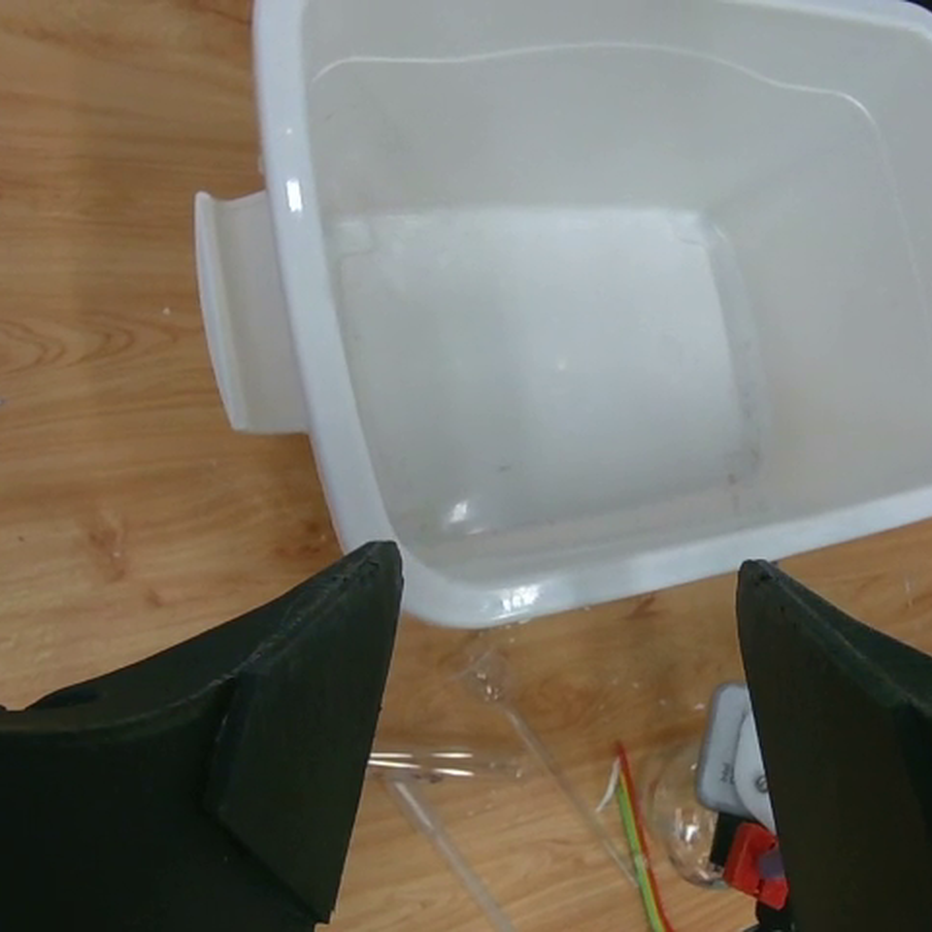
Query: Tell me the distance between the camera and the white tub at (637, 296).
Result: 478 millimeters.
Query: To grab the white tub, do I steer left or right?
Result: Right.
